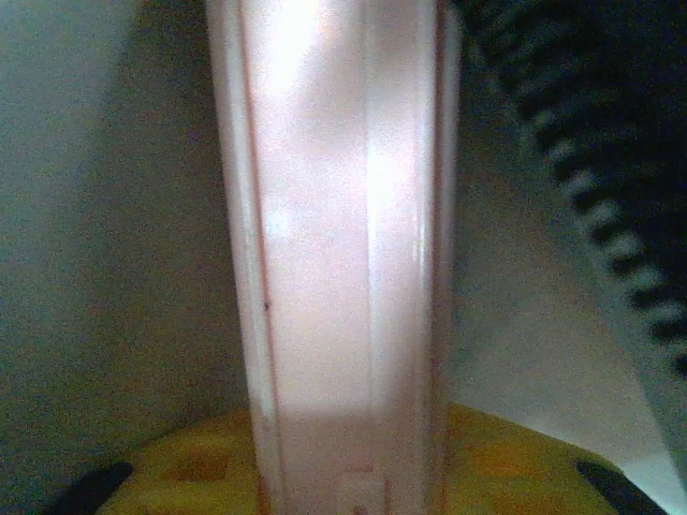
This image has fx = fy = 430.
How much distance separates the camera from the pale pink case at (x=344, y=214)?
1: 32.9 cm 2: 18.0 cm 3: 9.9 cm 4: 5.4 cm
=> 4
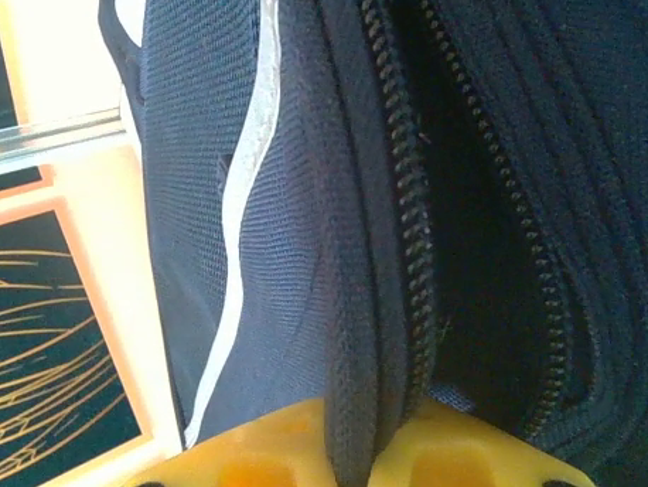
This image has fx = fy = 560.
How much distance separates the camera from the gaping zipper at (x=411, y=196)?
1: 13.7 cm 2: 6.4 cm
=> 2
